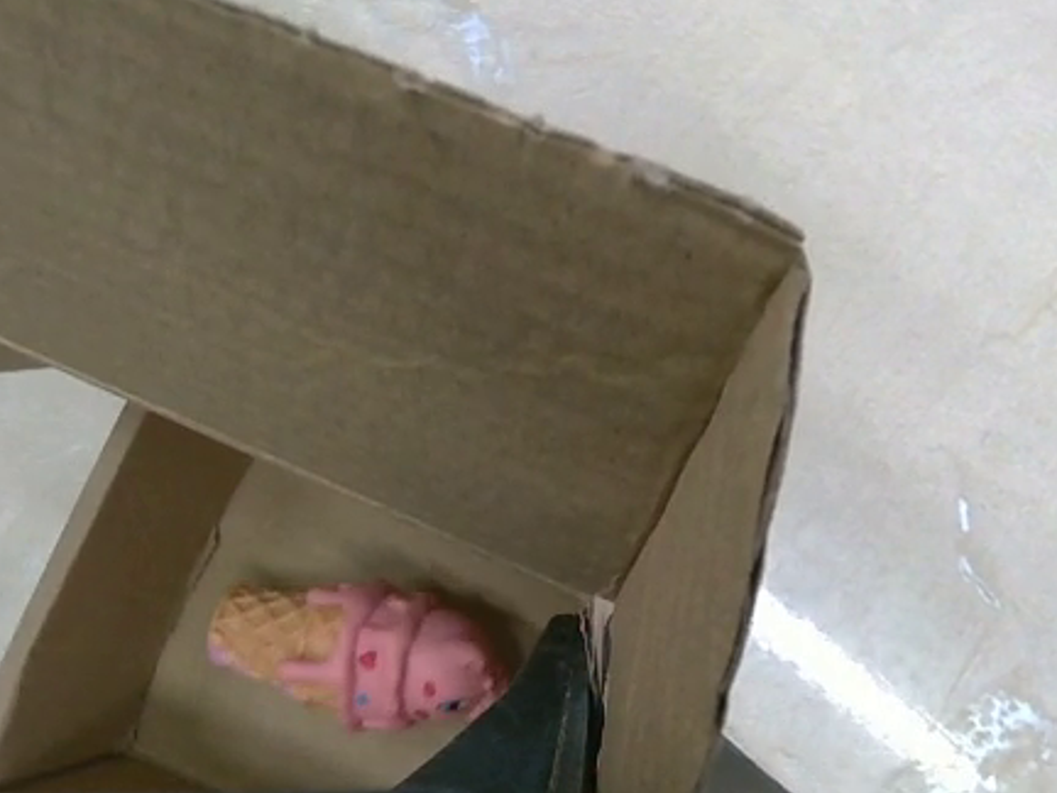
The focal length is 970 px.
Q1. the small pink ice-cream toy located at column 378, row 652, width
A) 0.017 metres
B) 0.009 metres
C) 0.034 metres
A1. C

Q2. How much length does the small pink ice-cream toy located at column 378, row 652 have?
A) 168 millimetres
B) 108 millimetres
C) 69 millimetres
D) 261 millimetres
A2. C

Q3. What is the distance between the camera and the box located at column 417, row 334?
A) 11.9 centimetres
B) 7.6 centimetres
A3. B

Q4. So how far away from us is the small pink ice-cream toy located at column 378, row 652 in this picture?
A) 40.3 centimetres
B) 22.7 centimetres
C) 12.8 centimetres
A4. B

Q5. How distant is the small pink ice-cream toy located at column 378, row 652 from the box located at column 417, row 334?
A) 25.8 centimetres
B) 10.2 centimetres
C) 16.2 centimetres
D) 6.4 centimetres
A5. C

